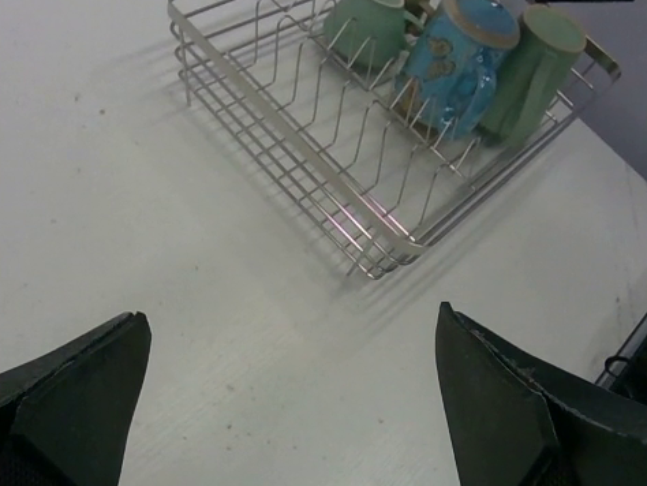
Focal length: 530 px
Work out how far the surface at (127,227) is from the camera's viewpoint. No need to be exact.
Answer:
Approximately 18 inches.
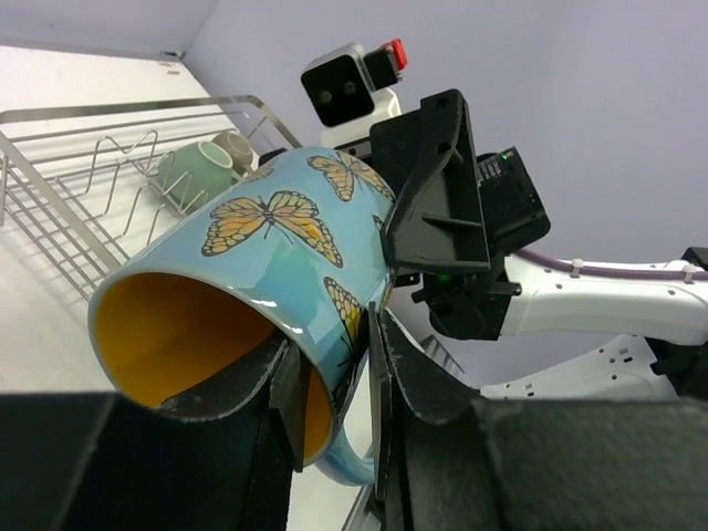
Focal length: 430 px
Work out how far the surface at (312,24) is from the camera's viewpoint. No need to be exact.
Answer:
Approximately 29 inches.
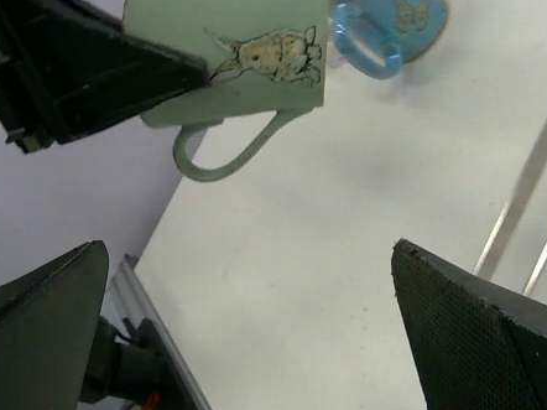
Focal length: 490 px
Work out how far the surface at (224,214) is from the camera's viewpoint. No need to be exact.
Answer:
Approximately 26 inches.
